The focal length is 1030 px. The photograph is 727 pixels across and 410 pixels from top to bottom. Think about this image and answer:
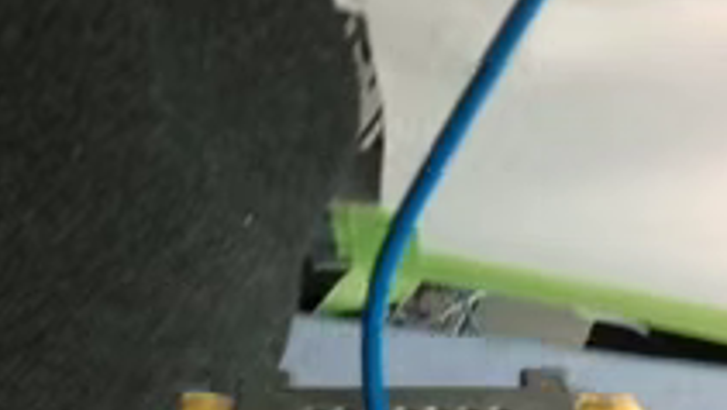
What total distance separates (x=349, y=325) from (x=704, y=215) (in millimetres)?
231

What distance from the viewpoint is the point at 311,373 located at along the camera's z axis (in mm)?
694

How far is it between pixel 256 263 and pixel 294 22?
0.496 feet

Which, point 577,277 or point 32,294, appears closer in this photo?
point 32,294

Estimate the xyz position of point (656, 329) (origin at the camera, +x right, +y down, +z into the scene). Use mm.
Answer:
(176, 74, 616)

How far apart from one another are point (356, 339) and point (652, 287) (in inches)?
7.39

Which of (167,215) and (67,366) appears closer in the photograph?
(67,366)

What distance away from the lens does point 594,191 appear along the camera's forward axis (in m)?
0.57

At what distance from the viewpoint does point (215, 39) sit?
1.733 ft

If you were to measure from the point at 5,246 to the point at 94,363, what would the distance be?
61 mm

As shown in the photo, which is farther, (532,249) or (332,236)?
(332,236)

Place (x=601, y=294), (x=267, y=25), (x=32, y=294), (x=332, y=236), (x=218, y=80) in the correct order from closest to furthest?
1. (x=32, y=294)
2. (x=218, y=80)
3. (x=267, y=25)
4. (x=601, y=294)
5. (x=332, y=236)

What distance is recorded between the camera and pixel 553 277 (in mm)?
624

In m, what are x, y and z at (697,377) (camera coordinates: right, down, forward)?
(0.191, 0.098, 0.581)

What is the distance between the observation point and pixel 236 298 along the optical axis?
1.565ft

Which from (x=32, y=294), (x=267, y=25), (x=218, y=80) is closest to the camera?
(x=32, y=294)

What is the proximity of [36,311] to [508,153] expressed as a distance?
0.923 feet

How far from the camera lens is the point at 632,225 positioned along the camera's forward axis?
571 mm

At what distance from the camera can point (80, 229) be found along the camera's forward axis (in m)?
0.42

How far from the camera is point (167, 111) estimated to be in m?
0.48

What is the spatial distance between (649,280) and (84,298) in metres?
0.32

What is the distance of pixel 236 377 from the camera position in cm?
46.6

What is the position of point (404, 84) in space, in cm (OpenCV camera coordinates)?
(2.4, -7.0, 60.9)
